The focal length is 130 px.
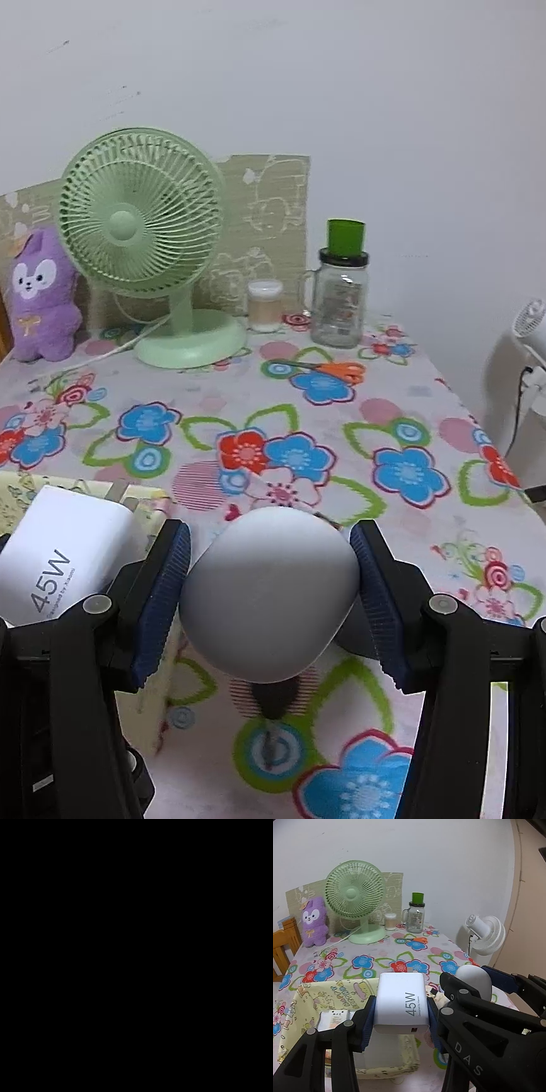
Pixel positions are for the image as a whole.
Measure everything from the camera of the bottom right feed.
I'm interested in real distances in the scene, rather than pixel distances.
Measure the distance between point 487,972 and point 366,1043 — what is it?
14.2 centimetres

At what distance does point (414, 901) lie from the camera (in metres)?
0.530

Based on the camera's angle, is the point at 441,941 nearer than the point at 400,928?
Yes

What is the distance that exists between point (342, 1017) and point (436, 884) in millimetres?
744

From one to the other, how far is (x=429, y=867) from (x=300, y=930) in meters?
0.751

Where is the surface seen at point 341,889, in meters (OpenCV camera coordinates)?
(-0.205, -0.213, 0.326)

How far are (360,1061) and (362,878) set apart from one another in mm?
462

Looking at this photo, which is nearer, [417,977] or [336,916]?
[417,977]

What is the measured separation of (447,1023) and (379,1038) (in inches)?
7.89

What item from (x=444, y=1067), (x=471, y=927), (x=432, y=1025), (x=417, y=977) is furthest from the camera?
(x=471, y=927)

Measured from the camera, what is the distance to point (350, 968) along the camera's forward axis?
0.369 meters

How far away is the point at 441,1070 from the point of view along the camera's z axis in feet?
0.521

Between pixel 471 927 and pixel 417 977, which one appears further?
pixel 471 927

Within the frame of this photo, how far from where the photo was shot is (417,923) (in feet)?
1.894

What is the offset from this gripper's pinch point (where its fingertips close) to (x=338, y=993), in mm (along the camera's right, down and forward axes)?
(-120, 23, 75)

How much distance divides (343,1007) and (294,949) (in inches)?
21.38

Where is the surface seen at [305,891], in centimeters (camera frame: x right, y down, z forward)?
(-47.1, -31.7, 40.2)

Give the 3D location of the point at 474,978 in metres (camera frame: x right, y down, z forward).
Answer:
(0.069, 0.023, 0.123)

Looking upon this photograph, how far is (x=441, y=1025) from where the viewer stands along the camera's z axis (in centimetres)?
6.3

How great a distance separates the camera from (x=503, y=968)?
1093mm

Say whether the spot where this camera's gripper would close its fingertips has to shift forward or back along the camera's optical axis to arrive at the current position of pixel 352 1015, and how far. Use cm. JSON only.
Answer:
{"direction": "forward", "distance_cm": 10.1}

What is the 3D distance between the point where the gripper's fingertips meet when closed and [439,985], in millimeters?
233

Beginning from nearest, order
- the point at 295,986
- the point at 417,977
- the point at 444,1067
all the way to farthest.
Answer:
the point at 417,977
the point at 444,1067
the point at 295,986

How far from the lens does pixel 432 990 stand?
0.311 meters

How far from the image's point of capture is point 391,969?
378 mm

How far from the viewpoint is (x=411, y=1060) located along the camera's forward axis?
0.109m

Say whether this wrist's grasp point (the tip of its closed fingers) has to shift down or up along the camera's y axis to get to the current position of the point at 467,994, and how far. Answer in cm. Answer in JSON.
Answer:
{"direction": "up", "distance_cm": 1.9}
